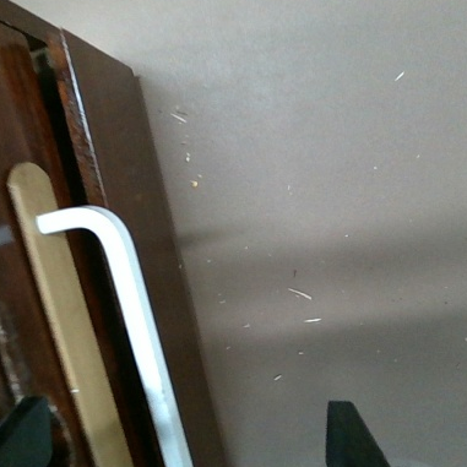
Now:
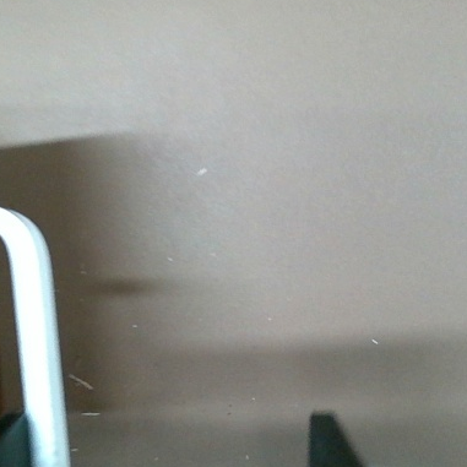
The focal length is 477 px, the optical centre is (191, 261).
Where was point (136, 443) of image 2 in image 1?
[356, 338]
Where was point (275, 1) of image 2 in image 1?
out of view
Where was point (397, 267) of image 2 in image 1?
out of view
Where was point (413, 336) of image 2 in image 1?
out of view
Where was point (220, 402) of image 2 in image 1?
[434, 291]
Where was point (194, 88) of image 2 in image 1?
out of view
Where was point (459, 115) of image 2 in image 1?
out of view
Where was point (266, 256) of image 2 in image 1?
out of view
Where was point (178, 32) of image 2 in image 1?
out of view
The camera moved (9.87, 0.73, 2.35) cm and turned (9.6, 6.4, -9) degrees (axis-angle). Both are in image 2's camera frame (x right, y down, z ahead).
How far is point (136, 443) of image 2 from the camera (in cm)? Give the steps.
In image 1: (356, 338)
Lens distortion: small
Corrected for the turn = (356, 338) rotated by (-9.6, -6.4, 9) degrees = (284, 441)
Parallax in x = 284 − 136 = 148 px
Pixels from centre = 284 − 191 = 93 px
Depth = (focal length × move right − pixels from centre × move ahead) / parallax = (477 × 9.87 − 93 × 2.35) / 148 = (4707.99 − 218.55) / 148 = 4489.44 / 148 = 30.3 cm
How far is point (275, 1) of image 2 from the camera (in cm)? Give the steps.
In image 1: out of view, so can't triangulate
Estimated depth ≈ 28.6 cm
